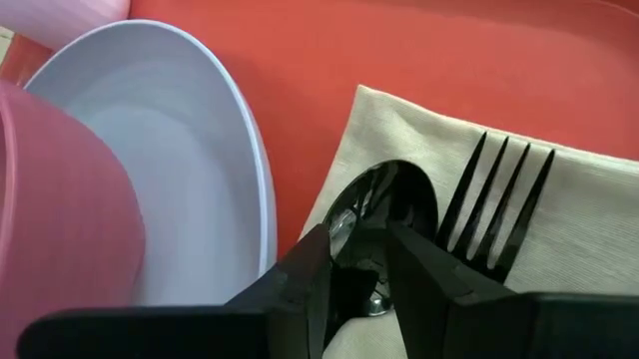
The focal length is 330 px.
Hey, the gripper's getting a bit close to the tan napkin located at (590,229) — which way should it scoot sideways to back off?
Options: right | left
left
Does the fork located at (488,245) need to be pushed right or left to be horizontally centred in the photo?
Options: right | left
left
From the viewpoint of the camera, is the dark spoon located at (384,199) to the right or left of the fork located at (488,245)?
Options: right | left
left
